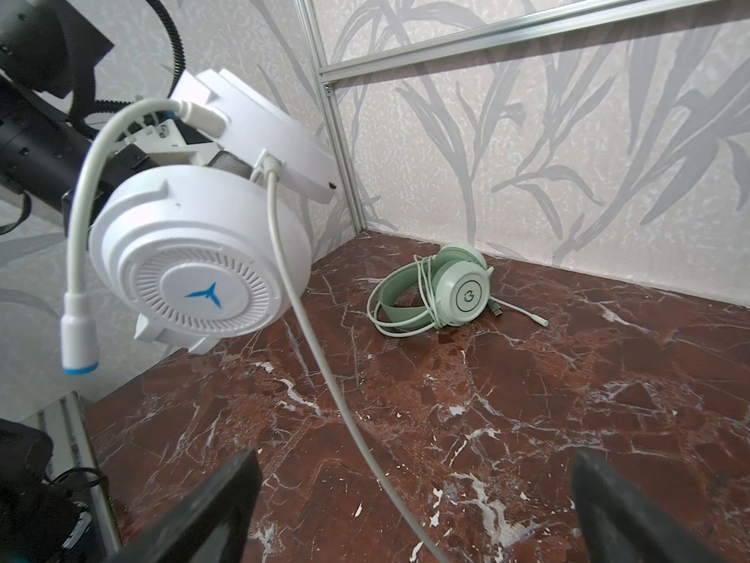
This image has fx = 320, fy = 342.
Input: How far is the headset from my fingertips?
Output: about 418 millimetres
